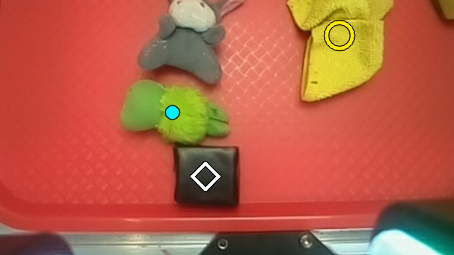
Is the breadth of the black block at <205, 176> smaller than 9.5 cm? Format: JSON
{"estimate": true}
